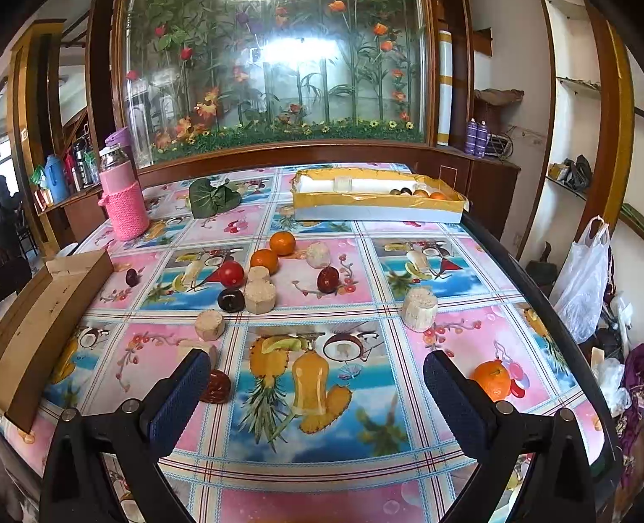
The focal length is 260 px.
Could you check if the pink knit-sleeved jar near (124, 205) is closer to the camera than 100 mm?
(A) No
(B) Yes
(A) No

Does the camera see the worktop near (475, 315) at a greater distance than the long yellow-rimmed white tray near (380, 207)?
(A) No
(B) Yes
(A) No

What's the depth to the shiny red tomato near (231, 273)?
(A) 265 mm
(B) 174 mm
(A) 265 mm

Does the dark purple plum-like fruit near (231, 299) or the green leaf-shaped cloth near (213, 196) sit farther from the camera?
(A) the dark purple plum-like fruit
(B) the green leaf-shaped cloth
(B) the green leaf-shaped cloth

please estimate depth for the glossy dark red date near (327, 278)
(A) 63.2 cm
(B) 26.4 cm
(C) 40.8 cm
(B) 26.4 cm

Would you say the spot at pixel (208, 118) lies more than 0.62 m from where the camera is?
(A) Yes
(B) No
(A) Yes

